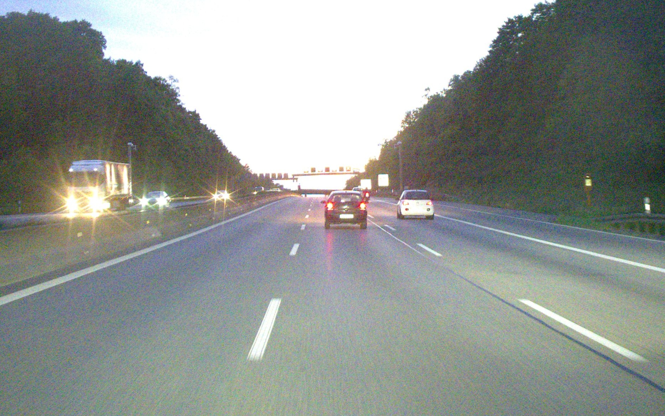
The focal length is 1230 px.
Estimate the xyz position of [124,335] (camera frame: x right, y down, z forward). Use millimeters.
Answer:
(-2163, 1311, 12820)

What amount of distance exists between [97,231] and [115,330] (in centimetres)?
1408

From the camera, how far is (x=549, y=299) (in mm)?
17498

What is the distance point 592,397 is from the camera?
364 inches

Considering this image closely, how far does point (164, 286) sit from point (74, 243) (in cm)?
599

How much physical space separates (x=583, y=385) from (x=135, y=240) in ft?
74.5

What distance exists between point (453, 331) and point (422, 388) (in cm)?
395

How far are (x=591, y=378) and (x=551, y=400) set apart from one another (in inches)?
47.8

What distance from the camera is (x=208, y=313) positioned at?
15.0m

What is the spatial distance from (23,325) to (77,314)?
1090 mm

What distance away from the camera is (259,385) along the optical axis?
9530mm

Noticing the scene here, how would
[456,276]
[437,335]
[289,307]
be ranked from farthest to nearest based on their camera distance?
[456,276] > [289,307] > [437,335]

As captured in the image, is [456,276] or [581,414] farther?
[456,276]

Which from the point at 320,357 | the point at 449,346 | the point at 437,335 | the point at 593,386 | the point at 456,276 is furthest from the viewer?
the point at 456,276

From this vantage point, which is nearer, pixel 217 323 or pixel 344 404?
pixel 344 404

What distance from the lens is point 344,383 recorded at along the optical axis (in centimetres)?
973

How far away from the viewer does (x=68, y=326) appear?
44.7 ft

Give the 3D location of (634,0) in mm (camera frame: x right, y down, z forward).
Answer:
(19526, -13298, 79778)

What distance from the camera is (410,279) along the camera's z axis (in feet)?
69.0

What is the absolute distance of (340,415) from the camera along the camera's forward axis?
27.7 ft

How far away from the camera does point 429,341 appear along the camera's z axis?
493 inches

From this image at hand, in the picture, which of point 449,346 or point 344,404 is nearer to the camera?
point 344,404

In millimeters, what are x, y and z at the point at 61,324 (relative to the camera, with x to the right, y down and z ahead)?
(-3034, 1298, 13818)
